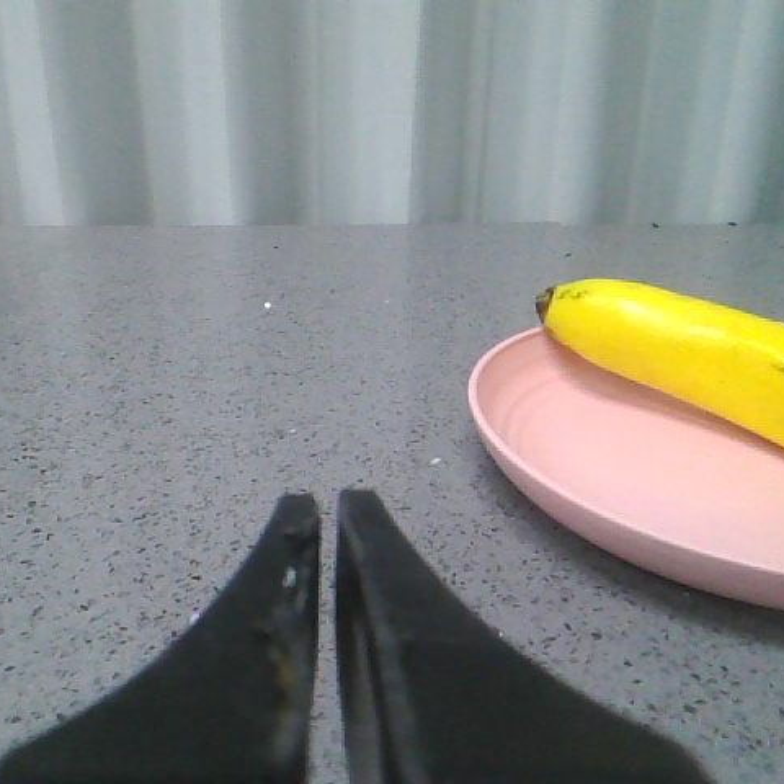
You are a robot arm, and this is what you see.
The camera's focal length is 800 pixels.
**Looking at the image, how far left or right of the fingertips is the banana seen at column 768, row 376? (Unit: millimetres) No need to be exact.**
Right by 166mm.

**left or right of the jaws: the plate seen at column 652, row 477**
Right.

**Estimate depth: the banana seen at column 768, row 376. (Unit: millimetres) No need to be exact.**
298mm.

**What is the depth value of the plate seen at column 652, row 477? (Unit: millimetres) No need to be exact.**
301mm.

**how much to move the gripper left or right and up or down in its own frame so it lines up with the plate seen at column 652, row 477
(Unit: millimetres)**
Right by 124mm, down by 75mm.

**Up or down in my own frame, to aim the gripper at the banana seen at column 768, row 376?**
Down.

